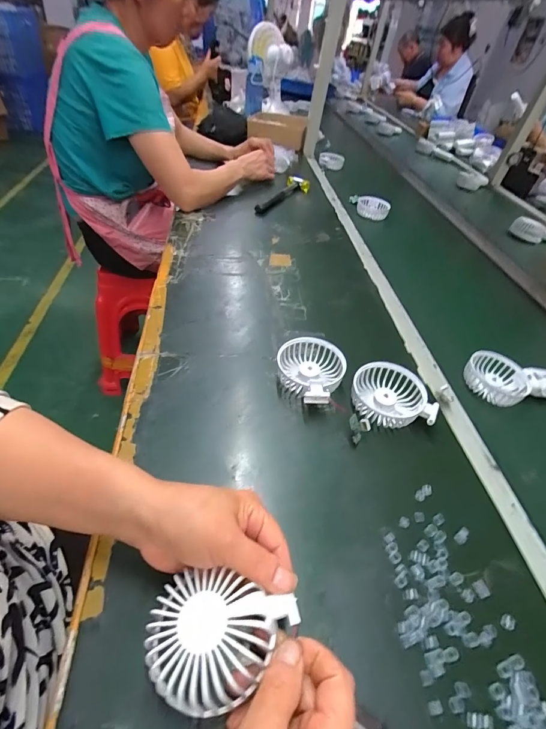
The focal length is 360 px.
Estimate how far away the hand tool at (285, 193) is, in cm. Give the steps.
Edges: (254, 208), (308, 180)
Real size across the view: about 16.1 cm
Apparent size = sqrt((308 - 254)^2 + (208 - 180)^2) = 61 px
Depth = focal length * real size / apparent size = 360 * 16.1 / 61 = 95.0 cm
